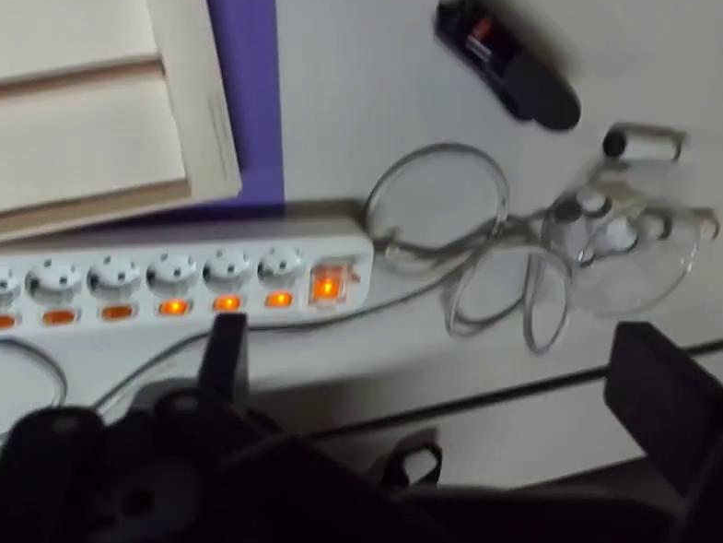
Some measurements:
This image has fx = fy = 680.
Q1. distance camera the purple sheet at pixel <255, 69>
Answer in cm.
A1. 47.2cm

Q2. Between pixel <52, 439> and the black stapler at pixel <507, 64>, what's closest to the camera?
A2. pixel <52, 439>

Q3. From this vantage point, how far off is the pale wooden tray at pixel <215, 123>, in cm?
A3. 47.0cm

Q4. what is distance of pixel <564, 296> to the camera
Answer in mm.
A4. 694mm

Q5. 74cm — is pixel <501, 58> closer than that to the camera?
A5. yes

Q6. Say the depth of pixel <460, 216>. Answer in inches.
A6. 23.7in

